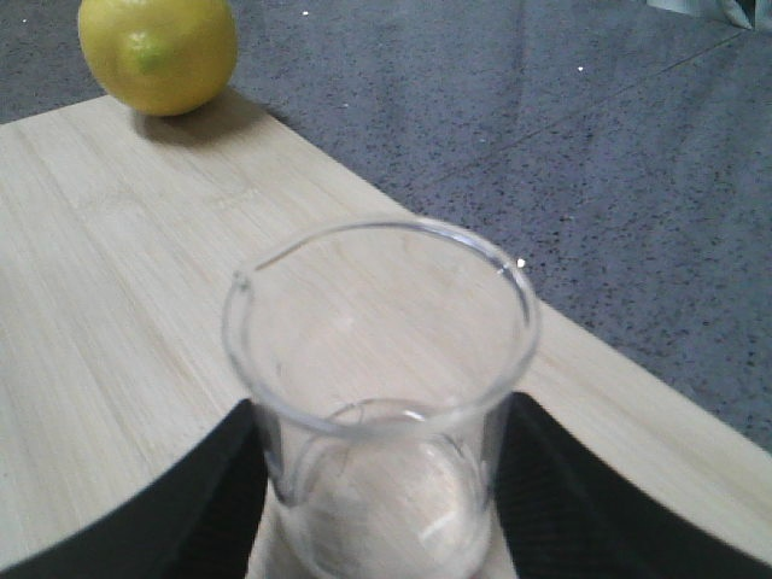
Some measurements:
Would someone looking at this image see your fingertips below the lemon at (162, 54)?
Yes.
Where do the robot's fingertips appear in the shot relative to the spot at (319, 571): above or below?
The robot's fingertips appear above the spot at (319, 571) in the shot.
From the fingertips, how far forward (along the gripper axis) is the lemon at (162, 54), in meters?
It's 0.156 m.
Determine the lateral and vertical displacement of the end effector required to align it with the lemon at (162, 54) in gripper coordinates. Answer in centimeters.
You'd move 8.9 cm left and 7.0 cm up.
